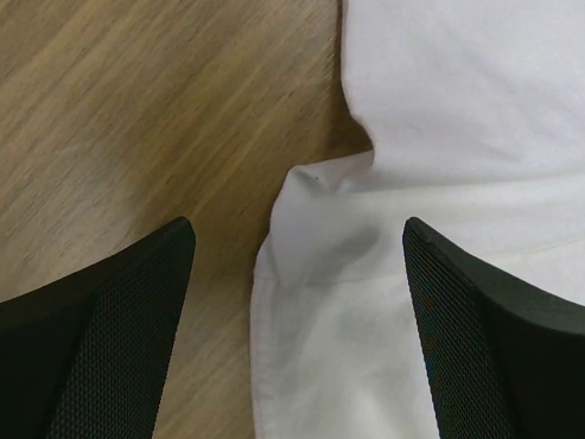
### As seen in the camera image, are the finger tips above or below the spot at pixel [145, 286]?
above

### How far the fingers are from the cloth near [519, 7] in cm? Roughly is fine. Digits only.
11

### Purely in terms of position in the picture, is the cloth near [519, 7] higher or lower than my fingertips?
higher

